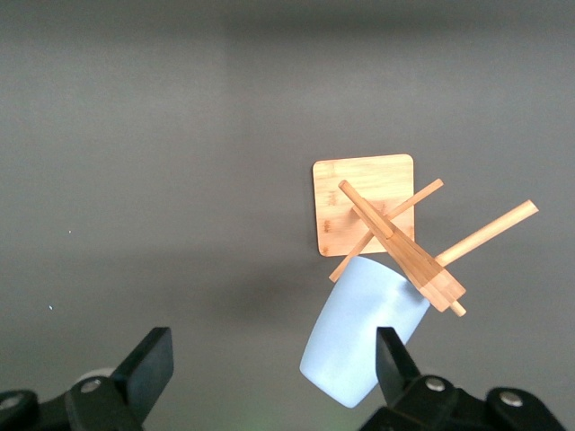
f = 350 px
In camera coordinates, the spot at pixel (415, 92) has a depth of 55.2 cm.
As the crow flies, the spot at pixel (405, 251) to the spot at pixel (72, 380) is 68.1 cm.
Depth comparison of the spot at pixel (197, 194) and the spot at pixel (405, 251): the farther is the spot at pixel (197, 194).
